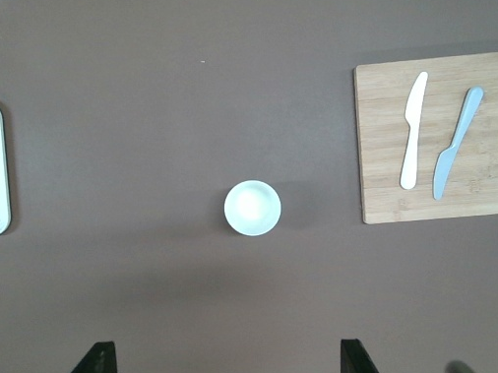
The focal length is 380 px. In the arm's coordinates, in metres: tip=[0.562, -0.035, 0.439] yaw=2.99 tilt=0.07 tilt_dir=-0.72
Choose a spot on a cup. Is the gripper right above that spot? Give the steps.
Cup: pixel (252, 208)
Going straight down, the gripper lands at: (258, 228)
Offset right in the image ≈ -0.010 m
Offset up in the image ≈ 0.026 m
Image right, in the arm's axes = (cos(yaw), sin(yaw)) = (cos(2.99), sin(2.99)) = (-0.989, 0.151)
Image up, in the arm's axes = (-sin(yaw), cos(yaw)) = (-0.151, -0.989)
Move = offset right × image right + offset up × image up = -0.010 × (-0.989, 0.151) + 0.026 × (-0.151, -0.989) = (0.006, -0.027) m
New position = tip + move = (0.562, -0.035) + (0.006, -0.027) = (0.568, -0.062) m
Distance to move = √(0.006² + (-0.027)²) = 0.028 m
Lined up (within 0.02 m)? 0.028 ≥ 0.02, so no
